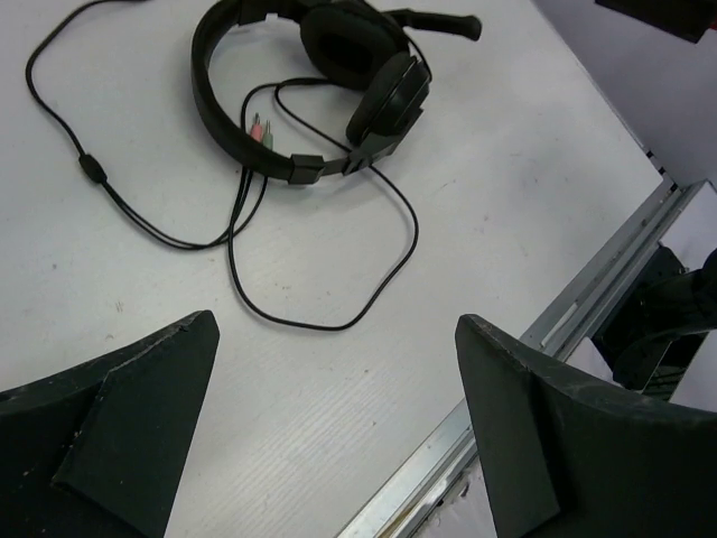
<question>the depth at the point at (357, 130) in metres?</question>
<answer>0.358 meters</answer>
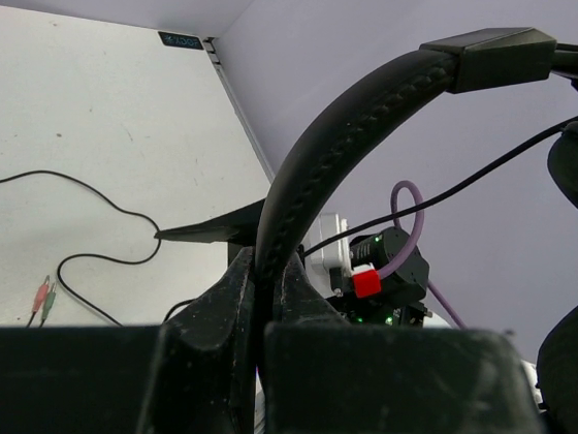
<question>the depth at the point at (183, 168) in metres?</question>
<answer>0.715 meters</answer>
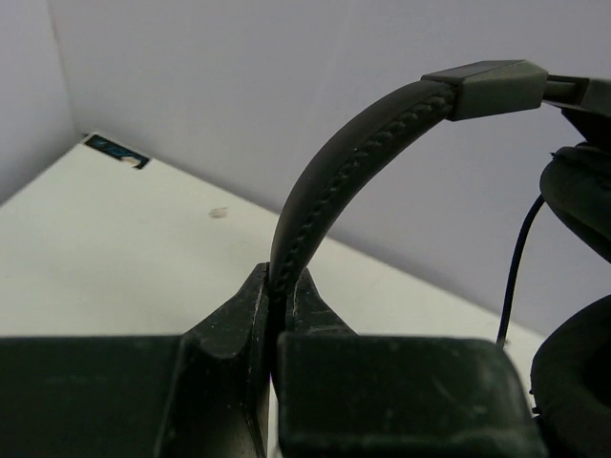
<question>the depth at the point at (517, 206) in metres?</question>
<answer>0.506 meters</answer>
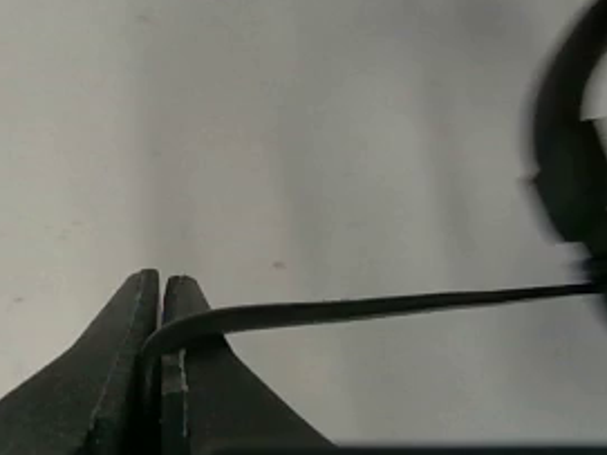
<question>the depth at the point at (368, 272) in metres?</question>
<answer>0.422 meters</answer>
